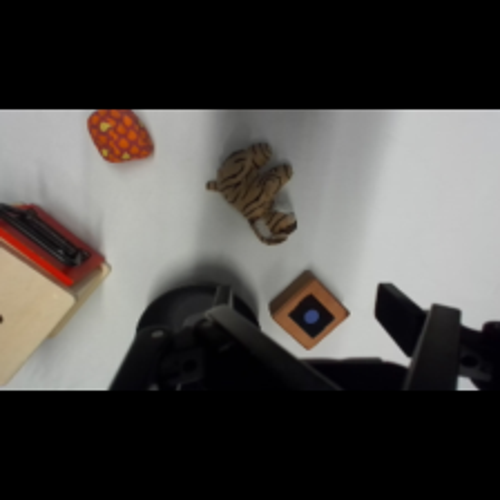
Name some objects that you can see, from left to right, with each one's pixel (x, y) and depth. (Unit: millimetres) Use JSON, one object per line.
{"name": "wooden box", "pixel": [34, 306], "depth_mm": 301}
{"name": "orange patterned beanbag", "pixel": [119, 135], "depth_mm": 310}
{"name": "tiger plush toy", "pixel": [239, 179], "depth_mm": 330}
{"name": "orange wooden block", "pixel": [306, 311], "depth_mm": 409}

